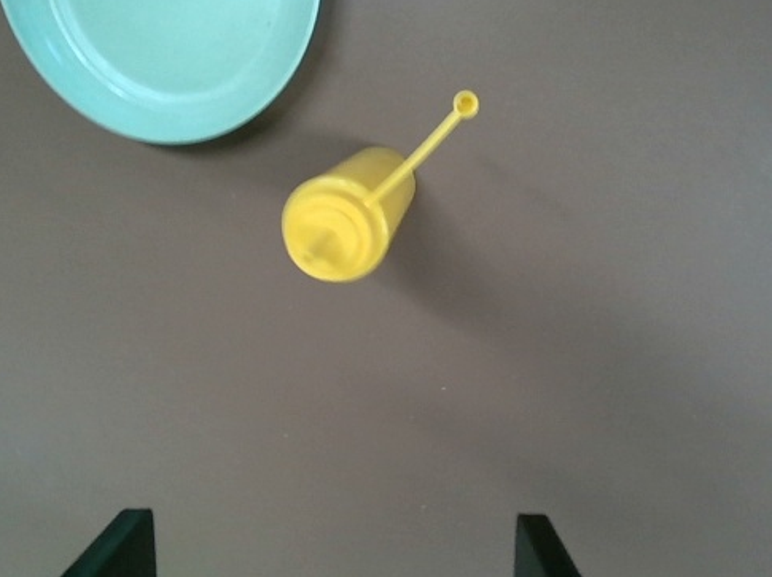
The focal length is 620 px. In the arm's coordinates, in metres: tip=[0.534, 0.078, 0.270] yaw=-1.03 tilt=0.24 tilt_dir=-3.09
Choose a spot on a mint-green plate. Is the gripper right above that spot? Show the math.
Mint-green plate: pixel (166, 26)
Going straight down, the gripper lands at: (406, 264)
Offset right in the image ≈ -0.148 m
Offset up in the image ≈ 0.152 m
Image right, in the arm's axes = (cos(yaw), sin(yaw)) = (cos(-1.03), sin(-1.03)) = (0.515, -0.857)
Image up, in the arm's axes = (-sin(yaw), cos(yaw)) = (0.857, 0.515)
Move = offset right × image right + offset up × image up = -0.148 × (0.515, -0.857) + 0.152 × (0.857, 0.515) = (0.054, 0.205) m
New position = tip + move = (0.534, 0.078) + (0.054, 0.205) = (0.588, 0.283) m
Length of the move = √(0.054² + 0.205²) = 0.212 m
Lined up (within 0.02 m)? 0.212 ≥ 0.02, so no
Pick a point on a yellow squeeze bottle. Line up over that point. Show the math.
Yellow squeeze bottle: pixel (339, 216)
Going straight down, the gripper lands at: (406, 264)
Offset right in the image ≈ -0.017 m
Offset up in the image ≈ 0.061 m
Image right, in the arm's axes = (cos(yaw), sin(yaw)) = (cos(-1.03), sin(-1.03)) = (0.515, -0.857)
Image up, in the arm's axes = (-sin(yaw), cos(yaw)) = (0.857, 0.515)
Move = offset right × image right + offset up × image up = -0.017 × (0.515, -0.857) + 0.061 × (0.857, 0.515) = (0.044, 0.046) m
New position = tip + move = (0.534, 0.078) + (0.044, 0.046) = (0.578, 0.124) m
Length of the move = √(0.044² + 0.046²) = 0.064 m
Lined up before moving (within 0.02 m)? 0.064 ≥ 0.02, so no
